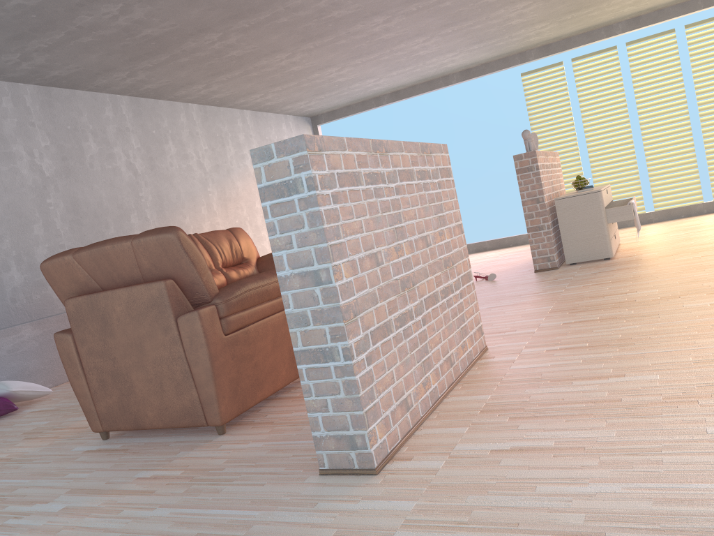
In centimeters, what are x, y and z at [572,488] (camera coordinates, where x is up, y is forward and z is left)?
(-56, 157, -55)

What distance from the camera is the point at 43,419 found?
3.72 m

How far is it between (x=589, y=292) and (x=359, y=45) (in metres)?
3.49

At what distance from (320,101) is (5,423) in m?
5.87

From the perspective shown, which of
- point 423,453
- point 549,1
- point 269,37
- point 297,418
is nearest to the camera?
point 423,453

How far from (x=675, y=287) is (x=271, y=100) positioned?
5486 millimetres

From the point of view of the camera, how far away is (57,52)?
464 cm

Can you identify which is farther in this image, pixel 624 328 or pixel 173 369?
pixel 624 328

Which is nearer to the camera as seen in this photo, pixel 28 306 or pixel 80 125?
pixel 28 306

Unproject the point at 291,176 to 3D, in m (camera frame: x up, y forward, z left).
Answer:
(0.28, 1.87, 0.20)

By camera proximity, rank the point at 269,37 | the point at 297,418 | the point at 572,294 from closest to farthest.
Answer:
1. the point at 297,418
2. the point at 572,294
3. the point at 269,37

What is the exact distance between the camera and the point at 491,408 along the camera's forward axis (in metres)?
2.27

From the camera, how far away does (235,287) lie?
107 inches

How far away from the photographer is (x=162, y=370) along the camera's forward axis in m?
2.65

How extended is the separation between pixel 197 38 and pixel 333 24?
3.83 feet

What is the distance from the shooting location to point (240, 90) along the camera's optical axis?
22.7 feet

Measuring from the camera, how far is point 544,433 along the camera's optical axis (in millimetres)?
1947

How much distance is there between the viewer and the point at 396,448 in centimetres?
205

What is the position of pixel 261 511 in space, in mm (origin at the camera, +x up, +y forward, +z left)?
(-714, 1812, 279)

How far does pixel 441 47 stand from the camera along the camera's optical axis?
691 cm

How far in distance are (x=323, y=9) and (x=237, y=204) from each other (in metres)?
3.14

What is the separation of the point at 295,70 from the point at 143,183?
197cm

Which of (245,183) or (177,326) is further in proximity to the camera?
(245,183)
